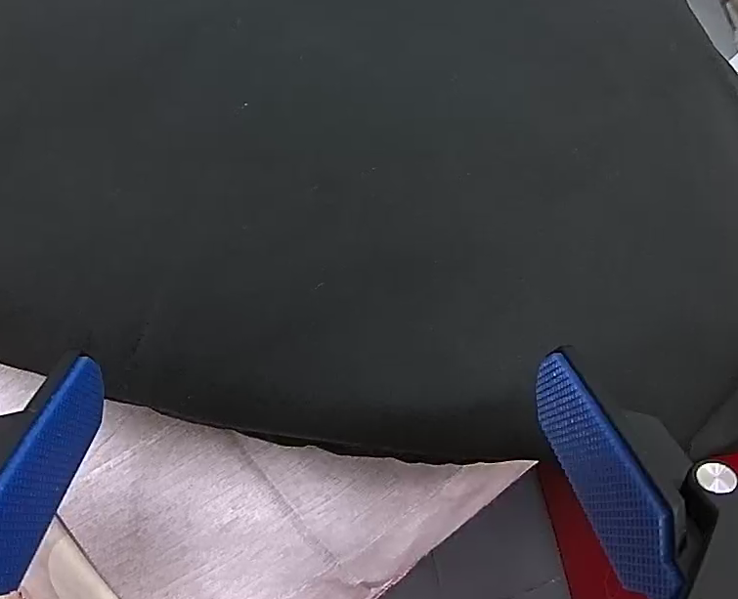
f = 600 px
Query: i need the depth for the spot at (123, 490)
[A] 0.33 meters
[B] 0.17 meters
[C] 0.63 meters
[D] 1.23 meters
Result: A
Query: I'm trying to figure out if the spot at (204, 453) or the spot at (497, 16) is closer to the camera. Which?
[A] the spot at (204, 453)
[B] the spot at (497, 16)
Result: B
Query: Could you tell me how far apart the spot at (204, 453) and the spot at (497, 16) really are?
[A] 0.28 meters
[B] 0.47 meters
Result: A
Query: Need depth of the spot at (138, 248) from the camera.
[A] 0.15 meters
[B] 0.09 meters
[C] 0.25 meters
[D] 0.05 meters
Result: A
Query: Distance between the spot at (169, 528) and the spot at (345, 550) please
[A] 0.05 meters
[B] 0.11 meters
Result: B
